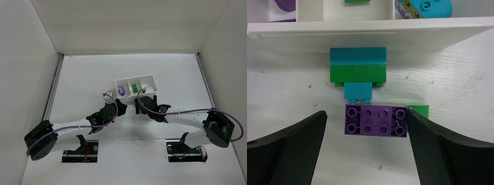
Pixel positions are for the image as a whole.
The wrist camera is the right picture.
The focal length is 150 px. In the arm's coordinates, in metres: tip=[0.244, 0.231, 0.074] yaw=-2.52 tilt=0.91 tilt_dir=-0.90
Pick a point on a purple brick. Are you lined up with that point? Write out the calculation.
Purple brick: at (375, 120)
Where the gripper would land if it went straight down: (366, 112)
Error right in the image ≈ 0.009 m
Error up in the image ≈ -0.008 m
Image right, in the arm's axes = (cos(yaw), sin(yaw)) = (cos(-2.52), sin(-2.52)) = (-0.813, -0.582)
Image up, in the arm's axes = (-sin(yaw), cos(yaw)) = (0.582, -0.813)
Move = error right · image right + error up · image up = 0.009 · (-0.813, -0.582) + (-0.008) · (0.582, -0.813) = (-0.012, 0.001) m
Target = tip + move = (0.244, 0.231) + (-0.012, 0.001) = (0.232, 0.232) m
Length of the move = √((-0.012)² + 0.001²) = 0.012 m
Lined up (within 0.02 m)? 0.012 < 0.02, so yes
